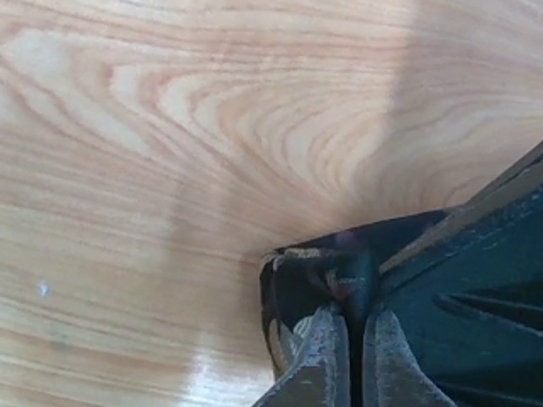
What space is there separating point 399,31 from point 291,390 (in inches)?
5.15

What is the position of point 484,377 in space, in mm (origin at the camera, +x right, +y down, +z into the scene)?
(43, 35, 141)

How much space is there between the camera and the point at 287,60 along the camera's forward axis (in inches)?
7.47

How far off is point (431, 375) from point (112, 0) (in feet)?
0.357

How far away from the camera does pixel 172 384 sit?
17.7 centimetres

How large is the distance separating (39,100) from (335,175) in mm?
74

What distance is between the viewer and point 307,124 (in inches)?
7.54

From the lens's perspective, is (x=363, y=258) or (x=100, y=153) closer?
(x=363, y=258)

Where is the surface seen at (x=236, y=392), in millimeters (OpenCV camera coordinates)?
(-8, 47, 183)

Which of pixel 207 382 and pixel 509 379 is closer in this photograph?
pixel 509 379

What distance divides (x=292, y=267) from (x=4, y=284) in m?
0.062

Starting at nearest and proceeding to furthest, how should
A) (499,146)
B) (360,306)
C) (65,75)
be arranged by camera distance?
1. (360,306)
2. (65,75)
3. (499,146)

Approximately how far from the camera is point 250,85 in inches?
7.31

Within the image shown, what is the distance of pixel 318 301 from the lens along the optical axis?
0.145 metres

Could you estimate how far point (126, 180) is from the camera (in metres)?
0.174

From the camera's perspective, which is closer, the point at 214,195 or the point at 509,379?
the point at 509,379

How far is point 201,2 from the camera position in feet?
0.594

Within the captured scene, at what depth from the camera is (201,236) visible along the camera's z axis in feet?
0.592

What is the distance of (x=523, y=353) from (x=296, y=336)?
44 millimetres

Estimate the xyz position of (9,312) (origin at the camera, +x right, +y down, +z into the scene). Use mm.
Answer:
(-55, 24, 164)

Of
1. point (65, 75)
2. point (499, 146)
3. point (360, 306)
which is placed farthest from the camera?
point (499, 146)

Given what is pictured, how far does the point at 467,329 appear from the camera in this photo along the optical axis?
139 millimetres
